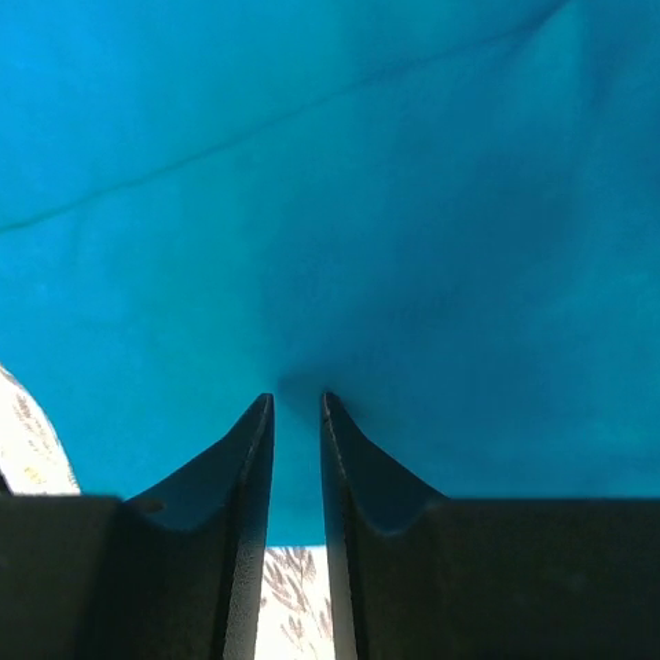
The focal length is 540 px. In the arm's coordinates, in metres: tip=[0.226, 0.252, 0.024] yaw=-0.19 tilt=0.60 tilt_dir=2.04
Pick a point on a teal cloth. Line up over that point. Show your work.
Teal cloth: pixel (454, 213)
Where the gripper would land: (304, 393)
Offset right in the picture ≈ 0.036 m
Offset up in the picture ≈ 0.055 m
Picture right, in the arm's axes = (cos(yaw), sin(yaw)) = (cos(-0.19), sin(-0.19)) = (0.982, -0.189)
Picture up, in the arm's axes = (-sin(yaw), cos(yaw)) = (0.189, 0.982)
Move = offset right × picture right + offset up × picture up = 0.036 × (0.982, -0.189) + 0.055 × (0.189, 0.982) = (0.046, 0.047) m
Target = tip + move = (0.226, 0.252) + (0.046, 0.047) = (0.272, 0.299) m
Length of the move = √(0.046² + 0.047²) = 0.066 m
Lined up to begin with (within 0.02 m)? 0.066 ≥ 0.02, so no
